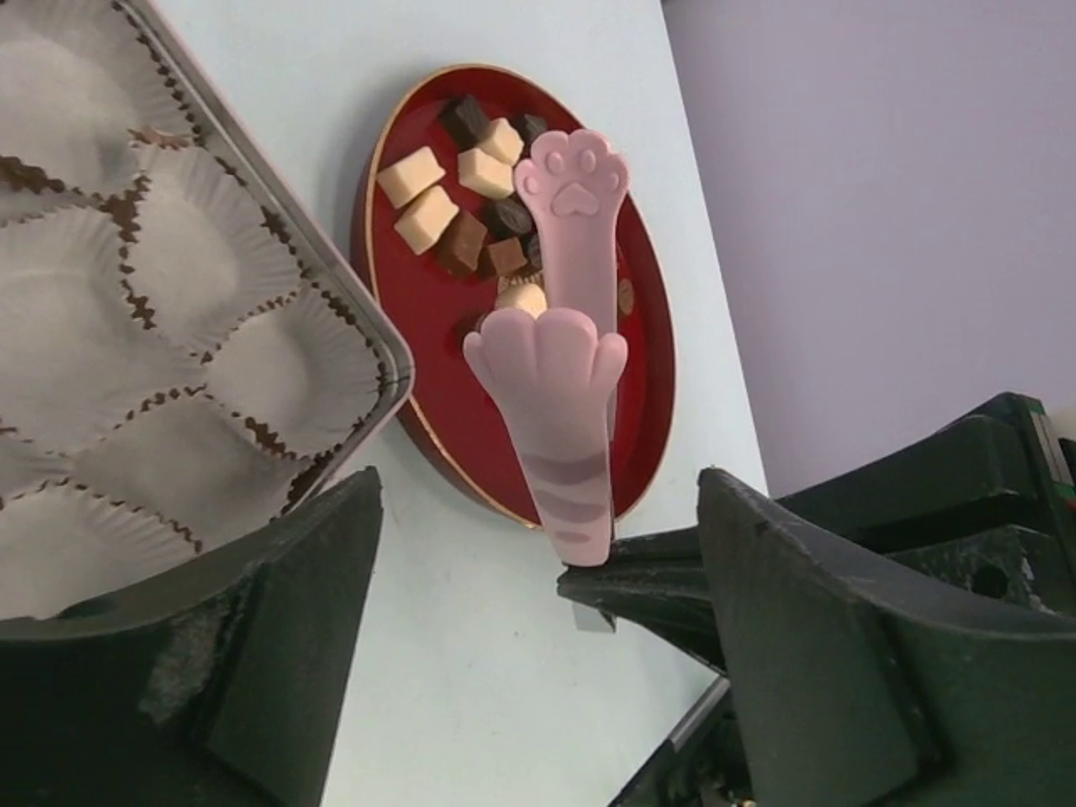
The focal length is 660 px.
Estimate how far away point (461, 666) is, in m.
0.344
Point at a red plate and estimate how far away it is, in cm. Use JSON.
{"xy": [449, 416], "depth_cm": 36.4}
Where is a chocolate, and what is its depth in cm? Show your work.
Position in the image: (464, 118)
Edges: (451, 101), (479, 139)
Span in the image = √((479 − 451)² + (139 − 101)²) = 47 px
Physical span ≈ 2.7 cm
Depth = focal length × physical span / span in the image = 660 × 2.7 / 47 = 37.9 cm
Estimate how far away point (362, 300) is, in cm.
27.1
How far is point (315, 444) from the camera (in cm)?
26.3
